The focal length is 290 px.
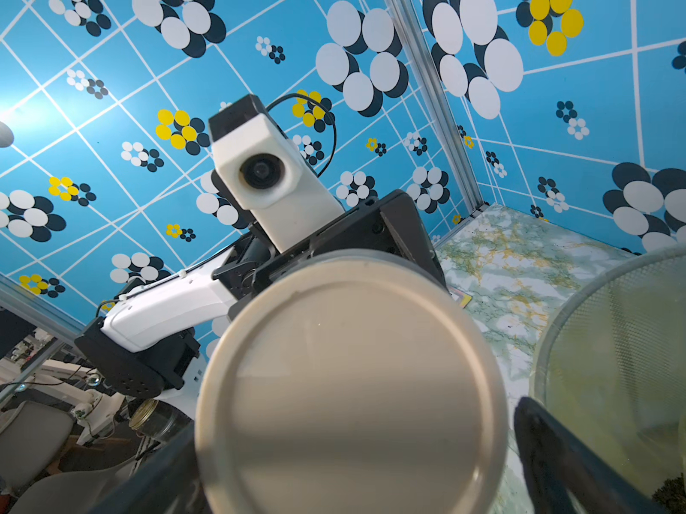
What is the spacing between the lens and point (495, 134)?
25.10 inches

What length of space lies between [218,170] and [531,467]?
15.2cm

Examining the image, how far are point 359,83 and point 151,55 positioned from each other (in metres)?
0.434

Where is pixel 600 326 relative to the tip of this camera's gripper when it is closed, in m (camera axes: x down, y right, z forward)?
(0.009, 0.220, 0.144)

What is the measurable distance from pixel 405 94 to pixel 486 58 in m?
0.221

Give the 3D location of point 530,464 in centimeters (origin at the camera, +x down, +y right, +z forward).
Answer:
(5.6, 5.4, 8.0)

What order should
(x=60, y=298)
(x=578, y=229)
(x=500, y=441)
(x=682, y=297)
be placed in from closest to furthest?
1. (x=500, y=441)
2. (x=682, y=297)
3. (x=578, y=229)
4. (x=60, y=298)

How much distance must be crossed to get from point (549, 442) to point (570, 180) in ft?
2.057

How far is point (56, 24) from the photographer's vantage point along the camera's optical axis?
1.812ft

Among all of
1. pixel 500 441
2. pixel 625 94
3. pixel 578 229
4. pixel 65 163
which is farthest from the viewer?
pixel 65 163

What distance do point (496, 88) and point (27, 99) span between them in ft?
2.974

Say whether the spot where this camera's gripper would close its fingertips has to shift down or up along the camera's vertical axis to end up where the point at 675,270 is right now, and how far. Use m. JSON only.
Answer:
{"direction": "up", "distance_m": 0.038}

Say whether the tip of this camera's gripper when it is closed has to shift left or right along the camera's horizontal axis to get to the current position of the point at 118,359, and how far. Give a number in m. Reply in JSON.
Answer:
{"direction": "left", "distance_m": 0.283}

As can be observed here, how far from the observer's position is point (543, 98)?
479 millimetres

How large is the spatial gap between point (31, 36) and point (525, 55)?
2.864ft

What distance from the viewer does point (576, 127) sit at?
455mm

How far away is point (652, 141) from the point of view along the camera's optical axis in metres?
0.368

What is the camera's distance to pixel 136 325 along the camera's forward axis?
35.8 cm

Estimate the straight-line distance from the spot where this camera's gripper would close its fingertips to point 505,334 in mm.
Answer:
540

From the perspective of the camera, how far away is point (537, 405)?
81 mm

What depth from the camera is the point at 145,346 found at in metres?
0.379

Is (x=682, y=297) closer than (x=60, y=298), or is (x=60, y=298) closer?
(x=682, y=297)

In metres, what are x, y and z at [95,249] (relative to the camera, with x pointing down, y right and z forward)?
(-0.018, -0.565, 0.705)

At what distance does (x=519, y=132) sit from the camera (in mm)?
569

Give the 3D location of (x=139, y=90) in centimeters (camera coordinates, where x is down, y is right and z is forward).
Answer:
(-31.7, -41.3, 61.2)

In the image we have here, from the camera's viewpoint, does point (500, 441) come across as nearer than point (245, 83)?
Yes

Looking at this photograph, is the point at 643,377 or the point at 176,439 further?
the point at 643,377
